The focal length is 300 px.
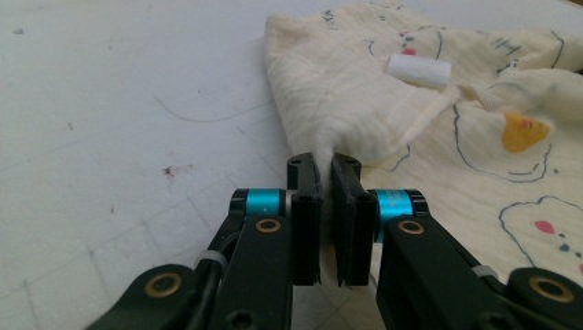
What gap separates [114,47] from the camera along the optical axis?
0.192m

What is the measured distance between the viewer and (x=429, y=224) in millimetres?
72

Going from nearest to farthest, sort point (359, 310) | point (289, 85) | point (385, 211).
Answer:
point (385, 211) → point (359, 310) → point (289, 85)

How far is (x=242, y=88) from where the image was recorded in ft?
0.598

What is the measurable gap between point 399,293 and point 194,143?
0.382 feet

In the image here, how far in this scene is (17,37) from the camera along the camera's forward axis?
18.5 cm

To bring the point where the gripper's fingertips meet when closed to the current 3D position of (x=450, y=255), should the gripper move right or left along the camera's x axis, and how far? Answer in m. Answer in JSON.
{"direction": "right", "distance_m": 0.024}

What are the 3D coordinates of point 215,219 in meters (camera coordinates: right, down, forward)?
(-0.032, 0.023, 0.125)

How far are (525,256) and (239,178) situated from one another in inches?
4.79

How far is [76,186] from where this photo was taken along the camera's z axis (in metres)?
0.126

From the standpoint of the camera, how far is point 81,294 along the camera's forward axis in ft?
0.331

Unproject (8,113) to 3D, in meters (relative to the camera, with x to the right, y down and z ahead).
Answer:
(-0.139, -0.025, 0.146)

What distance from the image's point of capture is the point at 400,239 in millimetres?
67

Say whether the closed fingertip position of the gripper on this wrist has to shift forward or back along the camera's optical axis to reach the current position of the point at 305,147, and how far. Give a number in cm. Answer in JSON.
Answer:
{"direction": "forward", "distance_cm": 1.9}

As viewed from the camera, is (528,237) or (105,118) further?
(105,118)

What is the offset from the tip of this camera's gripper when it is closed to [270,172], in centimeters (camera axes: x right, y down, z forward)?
(-2.0, -0.4, 3.1)

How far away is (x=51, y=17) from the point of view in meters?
0.204

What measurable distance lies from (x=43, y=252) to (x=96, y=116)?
7.3 centimetres

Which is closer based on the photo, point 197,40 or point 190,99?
point 190,99

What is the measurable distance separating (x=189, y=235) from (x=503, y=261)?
12.1cm

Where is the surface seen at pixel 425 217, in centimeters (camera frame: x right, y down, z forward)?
(3.6, 1.4, 8.0)

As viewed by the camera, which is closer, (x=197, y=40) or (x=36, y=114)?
(x=36, y=114)

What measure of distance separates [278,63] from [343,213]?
12.6 cm

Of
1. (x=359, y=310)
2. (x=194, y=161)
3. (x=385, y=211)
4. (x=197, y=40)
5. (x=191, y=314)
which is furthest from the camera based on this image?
(x=197, y=40)

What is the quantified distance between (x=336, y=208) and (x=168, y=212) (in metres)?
0.073

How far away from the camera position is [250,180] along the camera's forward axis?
14.0 centimetres

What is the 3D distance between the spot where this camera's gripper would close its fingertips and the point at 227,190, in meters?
0.044
